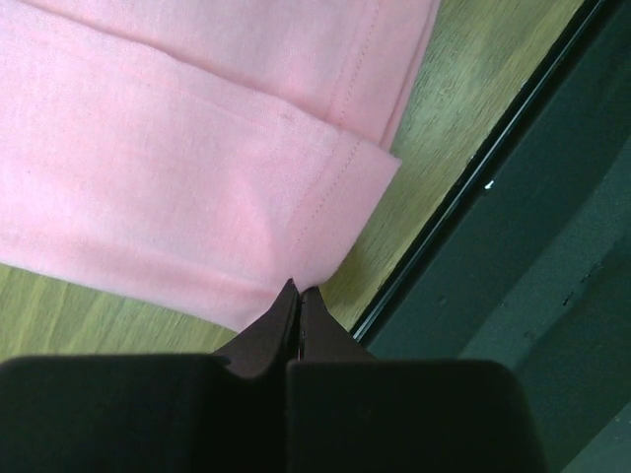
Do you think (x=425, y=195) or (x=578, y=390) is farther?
(x=578, y=390)

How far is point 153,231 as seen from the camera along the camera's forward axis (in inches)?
6.07

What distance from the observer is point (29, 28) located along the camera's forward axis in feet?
0.446

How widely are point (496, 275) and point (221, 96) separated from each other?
134 millimetres

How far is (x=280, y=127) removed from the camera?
5.63 inches

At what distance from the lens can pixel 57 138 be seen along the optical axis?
0.146 m

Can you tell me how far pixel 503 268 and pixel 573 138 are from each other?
0.058 meters

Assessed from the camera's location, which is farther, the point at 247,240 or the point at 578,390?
the point at 578,390

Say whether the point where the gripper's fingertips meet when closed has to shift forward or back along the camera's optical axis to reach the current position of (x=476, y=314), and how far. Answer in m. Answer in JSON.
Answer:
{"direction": "forward", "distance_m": 0.022}

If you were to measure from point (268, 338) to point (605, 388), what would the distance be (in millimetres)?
180

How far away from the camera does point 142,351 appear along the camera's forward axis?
173 millimetres

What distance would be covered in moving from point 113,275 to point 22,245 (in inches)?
1.51

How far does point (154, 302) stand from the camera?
16.3cm

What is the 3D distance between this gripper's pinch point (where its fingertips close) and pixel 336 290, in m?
0.023

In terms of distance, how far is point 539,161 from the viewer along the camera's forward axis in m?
0.154

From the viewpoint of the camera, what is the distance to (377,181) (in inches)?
5.91

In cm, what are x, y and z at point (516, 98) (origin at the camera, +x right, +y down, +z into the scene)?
(7.6, -5.5, 14.8)

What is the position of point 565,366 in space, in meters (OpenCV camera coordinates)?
(0.115, 0.058, 0.178)

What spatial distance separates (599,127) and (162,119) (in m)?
0.169

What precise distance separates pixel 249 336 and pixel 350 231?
0.246ft

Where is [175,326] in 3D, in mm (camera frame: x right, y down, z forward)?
(-63, 38, 170)

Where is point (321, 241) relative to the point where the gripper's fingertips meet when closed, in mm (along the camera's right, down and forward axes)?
(8, -18, 4)

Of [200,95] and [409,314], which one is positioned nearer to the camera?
[200,95]

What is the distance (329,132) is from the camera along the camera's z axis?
14.3 centimetres

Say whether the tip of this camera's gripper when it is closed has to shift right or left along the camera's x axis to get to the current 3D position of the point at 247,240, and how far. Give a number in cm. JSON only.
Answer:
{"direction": "left", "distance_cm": 2.2}
